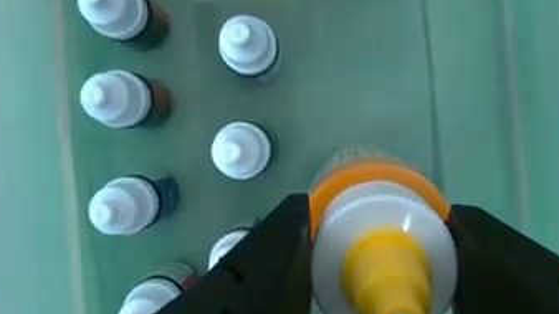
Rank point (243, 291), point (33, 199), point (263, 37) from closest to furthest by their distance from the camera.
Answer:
point (243, 291) < point (263, 37) < point (33, 199)

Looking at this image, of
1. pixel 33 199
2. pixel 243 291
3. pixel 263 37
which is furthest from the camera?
pixel 33 199

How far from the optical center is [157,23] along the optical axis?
0.192 metres

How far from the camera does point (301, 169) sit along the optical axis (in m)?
0.202

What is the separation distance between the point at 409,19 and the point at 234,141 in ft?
0.282

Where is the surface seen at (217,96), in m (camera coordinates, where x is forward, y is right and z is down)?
(0.203, -0.023, -0.023)

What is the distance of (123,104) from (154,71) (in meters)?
0.042

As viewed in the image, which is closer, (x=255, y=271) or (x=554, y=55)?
(x=255, y=271)

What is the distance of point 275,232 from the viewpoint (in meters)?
0.087

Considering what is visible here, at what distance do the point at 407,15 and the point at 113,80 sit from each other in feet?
0.351

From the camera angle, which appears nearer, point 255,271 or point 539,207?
point 255,271

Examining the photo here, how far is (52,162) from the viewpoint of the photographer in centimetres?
20.8

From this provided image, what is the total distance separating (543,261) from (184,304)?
5.0cm

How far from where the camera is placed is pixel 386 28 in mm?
197

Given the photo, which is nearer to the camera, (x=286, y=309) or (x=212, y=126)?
(x=286, y=309)

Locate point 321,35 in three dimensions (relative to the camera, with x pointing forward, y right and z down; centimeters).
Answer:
(19.9, 1.6, -4.6)

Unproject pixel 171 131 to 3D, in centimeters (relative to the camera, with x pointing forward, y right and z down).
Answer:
(20.5, -4.0, -1.0)

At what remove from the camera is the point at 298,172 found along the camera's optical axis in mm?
202

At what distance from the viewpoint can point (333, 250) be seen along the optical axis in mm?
93

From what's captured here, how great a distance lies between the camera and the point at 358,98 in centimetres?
19.9

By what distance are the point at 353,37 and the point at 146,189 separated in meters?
0.092

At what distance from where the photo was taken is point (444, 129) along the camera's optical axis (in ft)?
0.647
